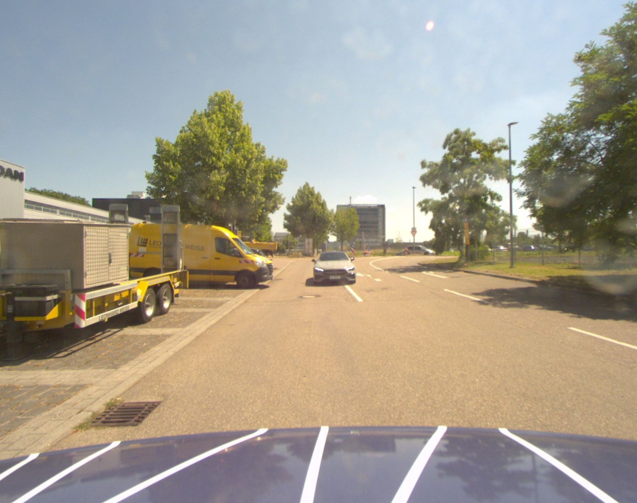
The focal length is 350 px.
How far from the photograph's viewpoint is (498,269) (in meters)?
17.2

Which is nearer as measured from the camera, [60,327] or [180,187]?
[60,327]

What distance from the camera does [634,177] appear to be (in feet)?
27.7

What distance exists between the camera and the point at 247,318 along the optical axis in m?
8.75

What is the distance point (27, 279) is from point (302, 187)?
152 feet

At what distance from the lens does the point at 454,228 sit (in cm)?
2176

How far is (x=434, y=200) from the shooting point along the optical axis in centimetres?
2551

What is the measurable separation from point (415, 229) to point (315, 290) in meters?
30.1

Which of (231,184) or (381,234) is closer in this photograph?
(231,184)

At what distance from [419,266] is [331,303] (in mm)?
15414

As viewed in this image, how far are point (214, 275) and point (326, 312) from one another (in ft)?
21.2

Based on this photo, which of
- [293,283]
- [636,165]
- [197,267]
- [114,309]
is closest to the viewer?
[114,309]

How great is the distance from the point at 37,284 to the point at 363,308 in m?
7.14

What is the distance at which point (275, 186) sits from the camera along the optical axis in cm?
1715

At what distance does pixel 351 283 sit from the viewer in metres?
15.8

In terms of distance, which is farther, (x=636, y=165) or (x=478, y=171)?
(x=478, y=171)

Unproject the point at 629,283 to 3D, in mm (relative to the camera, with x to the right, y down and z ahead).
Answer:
(9608, 1000, 10521)

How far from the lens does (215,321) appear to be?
843 centimetres

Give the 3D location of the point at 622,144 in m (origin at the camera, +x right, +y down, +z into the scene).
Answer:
(7.62, -2.67, 8.57)

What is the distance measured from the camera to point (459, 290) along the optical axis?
12.1 metres

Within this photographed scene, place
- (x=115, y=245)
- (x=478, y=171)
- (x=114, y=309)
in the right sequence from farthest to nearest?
1. (x=478, y=171)
2. (x=114, y=309)
3. (x=115, y=245)

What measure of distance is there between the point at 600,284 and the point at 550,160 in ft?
14.1

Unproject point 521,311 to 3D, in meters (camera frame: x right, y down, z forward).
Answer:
(4.88, 1.44, 8.24)
